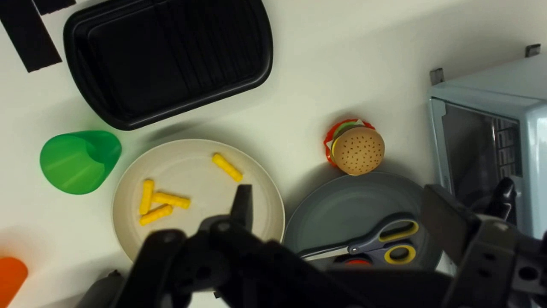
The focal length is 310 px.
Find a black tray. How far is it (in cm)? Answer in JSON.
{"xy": [171, 55], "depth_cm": 41.7}
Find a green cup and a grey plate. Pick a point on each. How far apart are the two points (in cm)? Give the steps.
Green cup: at (72, 164), depth ≈ 42.4 cm
Grey plate: at (337, 209), depth ≈ 49.0 cm
Gap in the image plane ≈ 37.8 cm
Depth gap = 49.0 − 42.4 = 6.6 cm
Straight-line distance = √(gap in the image plane² + depth gap²) = √(37.8² + 6.6²) = 38.4 cm
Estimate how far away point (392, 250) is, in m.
0.502
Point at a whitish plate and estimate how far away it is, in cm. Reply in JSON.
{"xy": [196, 171], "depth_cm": 46.7}
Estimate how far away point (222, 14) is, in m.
0.404
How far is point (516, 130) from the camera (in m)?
0.282
